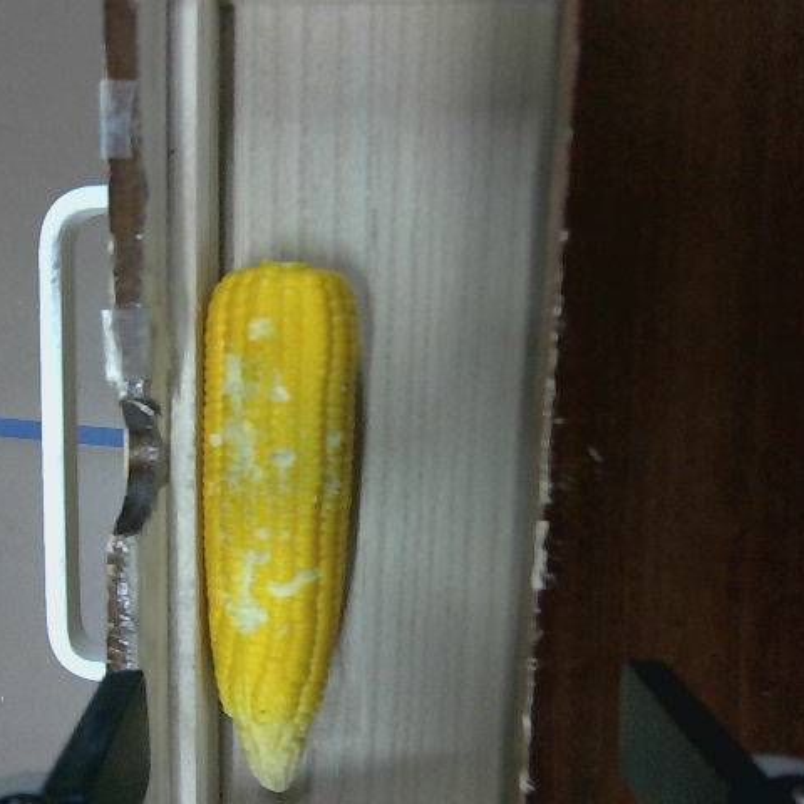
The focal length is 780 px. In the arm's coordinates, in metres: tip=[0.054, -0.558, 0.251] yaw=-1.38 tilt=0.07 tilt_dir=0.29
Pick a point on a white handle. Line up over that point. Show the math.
White handle: pixel (81, 205)
Going straight down, the gripper lands at: (361, 577)
Error right in the image ≈ -0.087 m
Error up in the image ≈ 0.120 m
Image right, in the arm's axes = (cos(yaw), sin(yaw)) = (cos(-1.38), sin(-1.38)) = (0.190, -0.982)
Image up, in the arm's axes = (-sin(yaw), cos(yaw)) = (0.982, 0.190)
Move = error right * image right + error up * image up = -0.087 * (0.190, -0.982) + 0.120 * (0.982, 0.190) = (0.101, 0.108) m
Goal = tip + move = (0.054, -0.558) + (0.101, 0.108) = (0.155, -0.450) m
Distance to move = sqrt(0.101^2 + 0.108^2) = 0.148 m
Lined up before moving (within 0.02 m)? 0.148 >= 0.02, so no
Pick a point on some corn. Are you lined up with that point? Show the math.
Corn: pixel (282, 327)
Going straight down, the gripper lands at: (361, 577)
Error right in the image ≈ -0.022 m
Error up in the image ≈ 0.078 m
Image right, in the arm's axes = (cos(yaw), sin(yaw)) = (cos(-1.38), sin(-1.38)) = (0.190, -0.982)
Image up, in the arm's axes = (-sin(yaw), cos(yaw)) = (0.982, 0.190)
Move = error right * image right + error up * image up = -0.022 * (0.190, -0.982) + 0.078 * (0.982, 0.190) = (0.072, 0.036) m
Goal = tip + move = (0.054, -0.558) + (0.072, 0.036) = (0.126, -0.522) m
Distance to move = sqrt(0.072^2 + 0.036^2) = 0.080 m
Lined up (within 0.02 m)? 0.080 >= 0.02, so no
